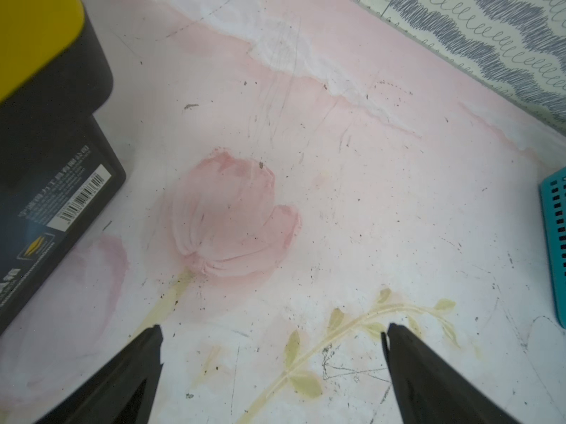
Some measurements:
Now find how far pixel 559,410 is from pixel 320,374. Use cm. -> 28.4 cm.
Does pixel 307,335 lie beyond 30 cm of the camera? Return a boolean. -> False
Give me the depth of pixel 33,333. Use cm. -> 15.0 cm.
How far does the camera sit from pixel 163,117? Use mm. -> 210 mm.
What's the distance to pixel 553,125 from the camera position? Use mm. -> 456 mm.
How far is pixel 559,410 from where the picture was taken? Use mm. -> 271 mm.
